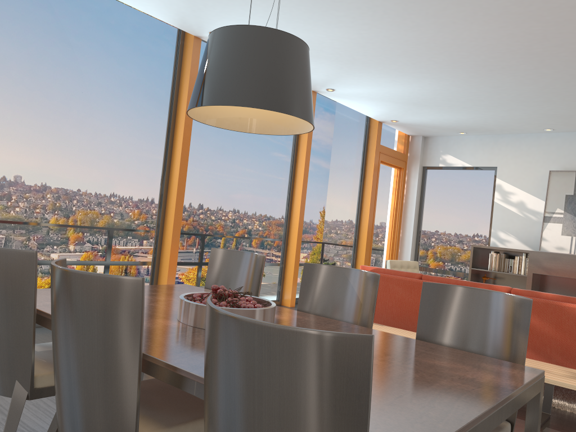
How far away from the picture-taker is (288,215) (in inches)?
285

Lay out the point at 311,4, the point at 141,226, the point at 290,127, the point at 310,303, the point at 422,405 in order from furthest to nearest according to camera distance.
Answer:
1. the point at 141,226
2. the point at 311,4
3. the point at 310,303
4. the point at 290,127
5. the point at 422,405

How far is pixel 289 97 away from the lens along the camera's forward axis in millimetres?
2005

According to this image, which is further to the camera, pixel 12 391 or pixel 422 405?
pixel 12 391

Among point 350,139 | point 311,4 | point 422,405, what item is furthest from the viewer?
point 350,139

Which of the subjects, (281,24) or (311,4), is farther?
(281,24)

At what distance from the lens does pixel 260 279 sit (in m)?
3.00

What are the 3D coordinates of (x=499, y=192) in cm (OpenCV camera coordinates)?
(371, -33, 874)

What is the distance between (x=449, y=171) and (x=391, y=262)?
129 inches

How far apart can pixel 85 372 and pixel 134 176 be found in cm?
403

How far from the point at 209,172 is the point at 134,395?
15.6 feet

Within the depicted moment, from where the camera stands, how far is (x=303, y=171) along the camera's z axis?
721 cm

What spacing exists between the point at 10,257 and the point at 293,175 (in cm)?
556

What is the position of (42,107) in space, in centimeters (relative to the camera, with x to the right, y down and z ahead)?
(-222, -94, 451)

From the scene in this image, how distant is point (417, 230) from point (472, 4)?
6.01m

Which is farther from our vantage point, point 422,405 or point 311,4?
point 311,4

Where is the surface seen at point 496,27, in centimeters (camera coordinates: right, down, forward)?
(190, -167, 453)

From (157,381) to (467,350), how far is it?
1.36m

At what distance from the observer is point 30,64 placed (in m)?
4.40

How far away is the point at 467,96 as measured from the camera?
674 cm

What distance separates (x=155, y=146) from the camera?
17.9 ft

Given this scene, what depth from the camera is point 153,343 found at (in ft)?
5.60

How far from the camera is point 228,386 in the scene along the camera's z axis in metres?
1.05
